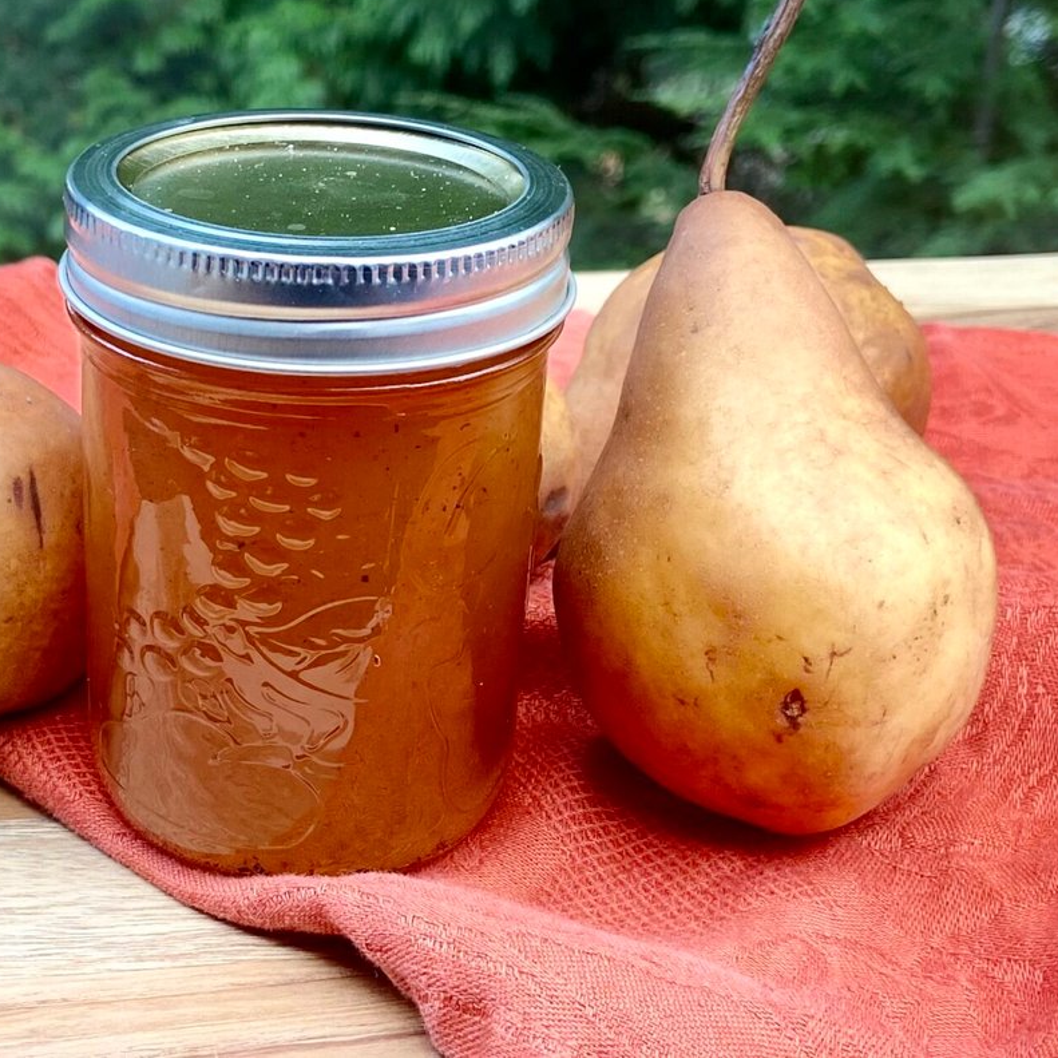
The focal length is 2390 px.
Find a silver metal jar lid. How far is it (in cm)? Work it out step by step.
Location: (320, 244)
Edges: (71, 236), (563, 253)
Size in pixels = sqrt((563 - 71)^2 + (253 - 236)^2) = 492 px
Actual size ≈ 6.5 cm
Depth = focal length * actual size / size in pixels = 2390 * 6.5 / 492 = 31.6 cm
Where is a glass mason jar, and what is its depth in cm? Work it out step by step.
Location: (313, 472)
Edges: (293, 871), (325, 114)
Size in pixels = sqrt((325 - 293)^2 + (871 - 114)^2) = 758 px
Actual size ≈ 10.4 cm
Depth = focal length * actual size / size in pixels = 2390 * 10.4 / 758 = 32.8 cm
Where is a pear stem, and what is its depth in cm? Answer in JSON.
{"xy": [767, 47], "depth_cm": 40.0}
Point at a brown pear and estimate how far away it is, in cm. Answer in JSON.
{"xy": [767, 533], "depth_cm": 33.3}
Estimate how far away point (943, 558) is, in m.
0.336
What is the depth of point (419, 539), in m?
0.326
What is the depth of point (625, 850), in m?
0.359
